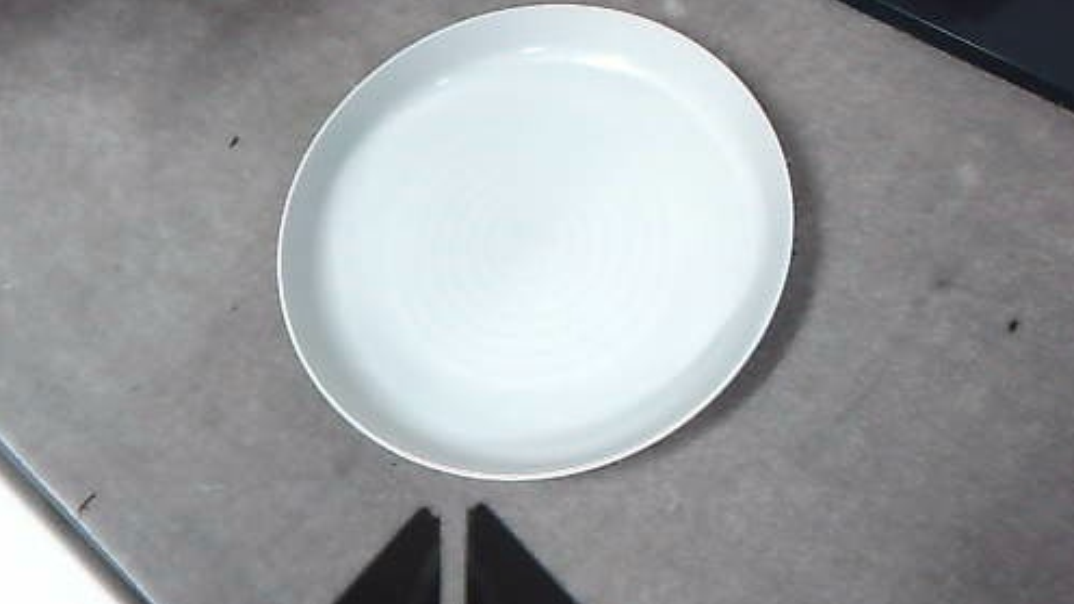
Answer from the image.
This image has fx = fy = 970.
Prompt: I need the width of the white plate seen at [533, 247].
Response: 19 centimetres

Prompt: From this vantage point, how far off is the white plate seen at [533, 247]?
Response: 36 centimetres

